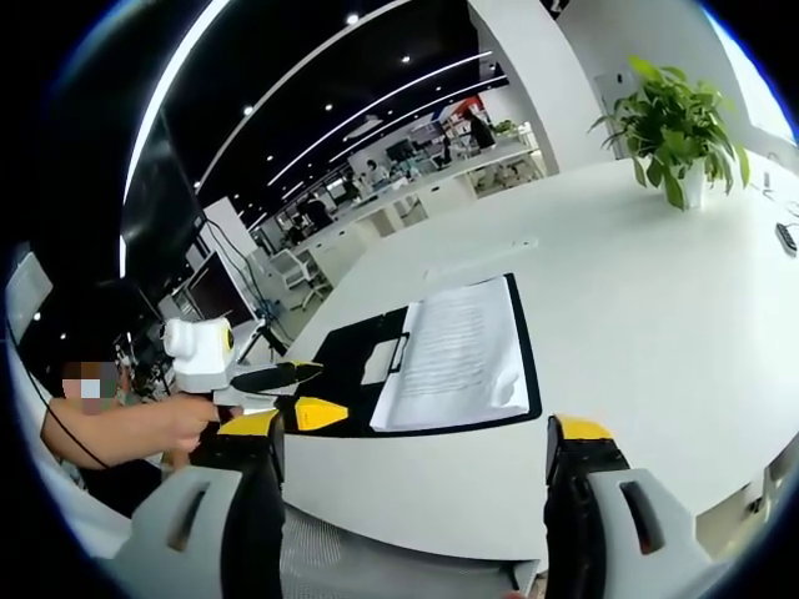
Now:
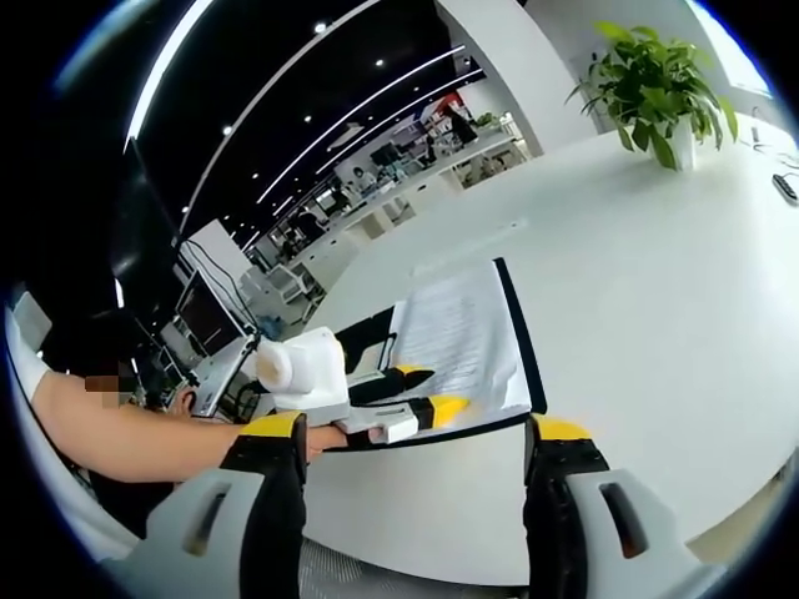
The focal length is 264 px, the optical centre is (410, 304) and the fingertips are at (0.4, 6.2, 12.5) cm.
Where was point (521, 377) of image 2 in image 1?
[521, 382]
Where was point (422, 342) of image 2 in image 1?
[433, 343]
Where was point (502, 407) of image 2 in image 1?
[503, 407]
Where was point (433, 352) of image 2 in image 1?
[443, 353]
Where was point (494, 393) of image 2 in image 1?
[498, 392]
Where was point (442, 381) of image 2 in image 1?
[450, 380]
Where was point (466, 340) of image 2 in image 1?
[474, 344]
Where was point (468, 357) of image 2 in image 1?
[475, 360]
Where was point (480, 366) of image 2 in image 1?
[485, 369]
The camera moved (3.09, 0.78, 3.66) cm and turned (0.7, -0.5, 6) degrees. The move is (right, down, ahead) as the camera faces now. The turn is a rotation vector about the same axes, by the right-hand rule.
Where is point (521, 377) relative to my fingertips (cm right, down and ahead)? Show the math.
In image 1: (521, 382)
Lens distortion: too large to triangulate
Depth ≈ 24.4 cm
Right of the camera ≈ 11.3 cm
Down from the camera ≈ 7.4 cm
Offset = (right, down, depth) - fingertips = (11.3, 7.4, 24.4) - (0.4, 6.2, 12.5) = (10.9, 1.2, 11.9) cm
Would the fingertips close on that exact spot? no
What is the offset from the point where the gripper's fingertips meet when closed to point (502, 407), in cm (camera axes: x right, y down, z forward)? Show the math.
In image 1: (503, 407)
Lens distortion: too large to triangulate
Depth ≈ 22.9 cm
Right of the camera ≈ 8.9 cm
Down from the camera ≈ 9.9 cm
Offset = (right, down, depth) - fingertips = (8.9, 9.9, 22.9) - (0.4, 6.2, 12.5) = (8.5, 3.7, 10.4) cm
Would the fingertips close on that exact spot? no
